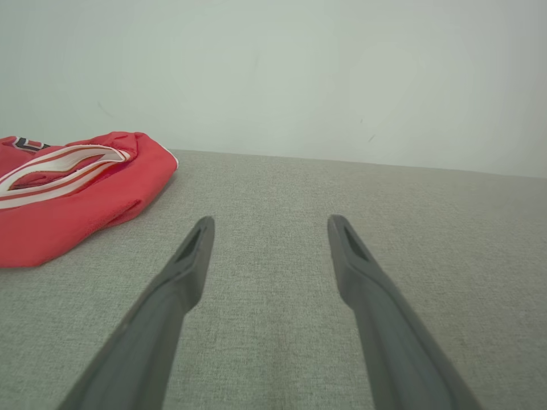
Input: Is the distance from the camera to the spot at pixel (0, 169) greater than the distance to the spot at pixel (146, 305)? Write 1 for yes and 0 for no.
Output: 1
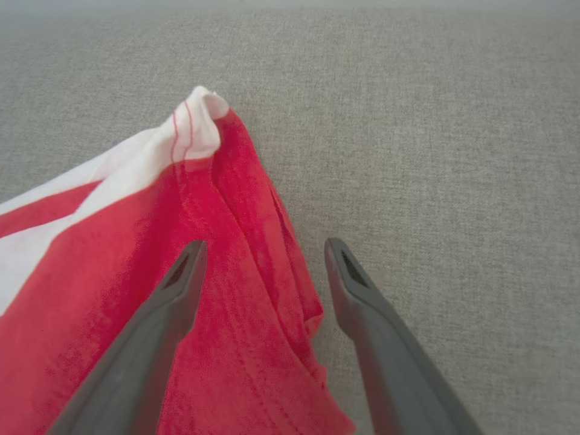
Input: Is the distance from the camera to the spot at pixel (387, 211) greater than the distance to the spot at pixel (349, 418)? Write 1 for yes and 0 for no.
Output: 1
